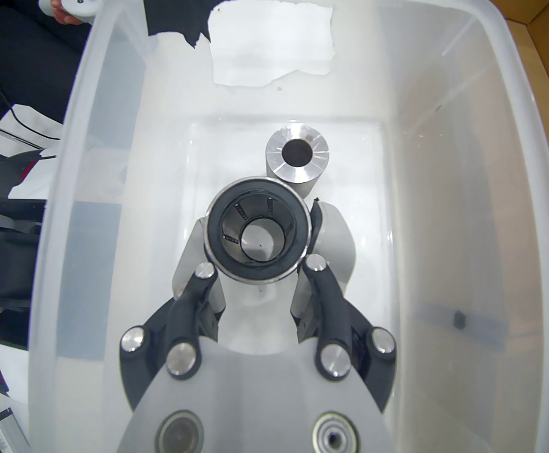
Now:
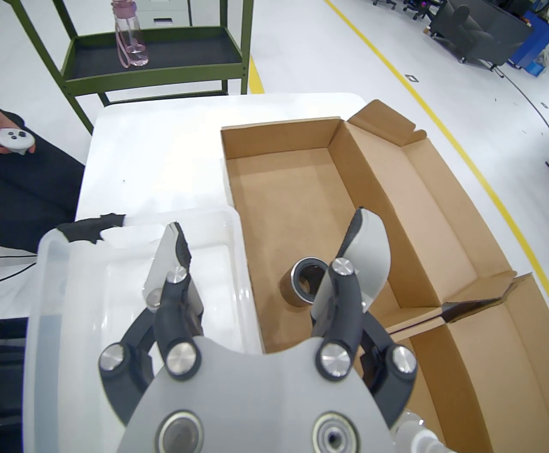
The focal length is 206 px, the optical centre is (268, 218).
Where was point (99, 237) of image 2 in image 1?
[204, 30]
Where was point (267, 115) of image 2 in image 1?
out of view
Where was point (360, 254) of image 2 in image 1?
moved
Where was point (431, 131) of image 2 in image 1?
out of view
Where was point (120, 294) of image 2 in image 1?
[210, 167]
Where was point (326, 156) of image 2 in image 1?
[525, 36]
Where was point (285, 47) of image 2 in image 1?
out of view
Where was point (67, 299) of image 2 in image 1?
[139, 143]
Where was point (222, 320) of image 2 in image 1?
[363, 237]
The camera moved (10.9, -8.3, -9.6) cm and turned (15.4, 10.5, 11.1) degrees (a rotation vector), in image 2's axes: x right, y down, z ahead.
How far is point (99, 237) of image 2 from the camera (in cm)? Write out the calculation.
Match in image 1: (204, 30)
Lens distortion: too large to triangulate
Depth ≈ 21.8 cm
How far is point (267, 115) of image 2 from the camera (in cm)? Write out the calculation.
Match in image 1: out of view, so can't triangulate
Depth ≈ 43.1 cm
